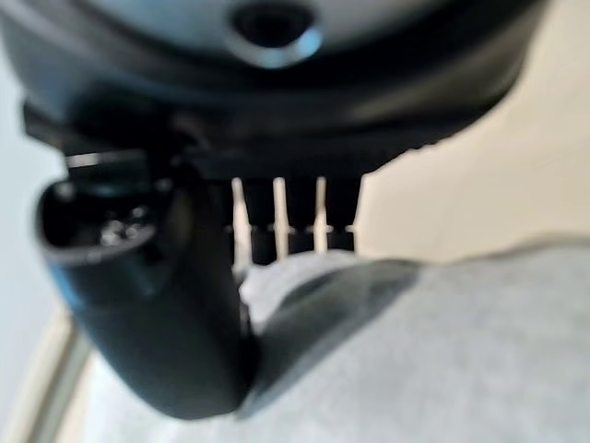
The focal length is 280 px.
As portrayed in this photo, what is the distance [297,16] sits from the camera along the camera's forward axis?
0.140 ft

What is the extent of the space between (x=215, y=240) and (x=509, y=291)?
74 mm

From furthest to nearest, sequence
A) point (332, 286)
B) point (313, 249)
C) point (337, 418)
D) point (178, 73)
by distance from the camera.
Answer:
point (313, 249), point (332, 286), point (337, 418), point (178, 73)

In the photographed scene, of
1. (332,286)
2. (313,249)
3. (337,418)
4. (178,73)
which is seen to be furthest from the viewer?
(313,249)

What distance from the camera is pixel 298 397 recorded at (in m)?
0.080

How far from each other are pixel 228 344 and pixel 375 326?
0.044 m

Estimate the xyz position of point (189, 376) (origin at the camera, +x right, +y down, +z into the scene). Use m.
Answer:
(-0.032, 0.044, 0.084)

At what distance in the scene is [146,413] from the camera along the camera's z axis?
4.67 inches

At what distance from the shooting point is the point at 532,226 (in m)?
0.279

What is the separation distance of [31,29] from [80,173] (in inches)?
1.04

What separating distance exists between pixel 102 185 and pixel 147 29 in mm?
34

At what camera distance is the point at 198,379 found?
0.086m

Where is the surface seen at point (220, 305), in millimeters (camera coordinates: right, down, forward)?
(-21, 21, 79)

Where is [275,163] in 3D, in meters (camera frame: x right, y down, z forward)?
(-0.005, -0.016, 0.068)

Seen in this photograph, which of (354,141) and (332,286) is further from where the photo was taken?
(332,286)

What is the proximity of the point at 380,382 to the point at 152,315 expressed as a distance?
0.057m

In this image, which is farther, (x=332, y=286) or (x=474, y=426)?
(x=332, y=286)

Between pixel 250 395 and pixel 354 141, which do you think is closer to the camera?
pixel 354 141

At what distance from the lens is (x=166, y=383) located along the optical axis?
84 mm

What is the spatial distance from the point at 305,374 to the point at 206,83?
0.255ft

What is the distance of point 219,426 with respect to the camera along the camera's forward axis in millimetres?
93

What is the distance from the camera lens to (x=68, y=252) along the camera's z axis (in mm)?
56

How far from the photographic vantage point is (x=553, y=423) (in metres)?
0.045
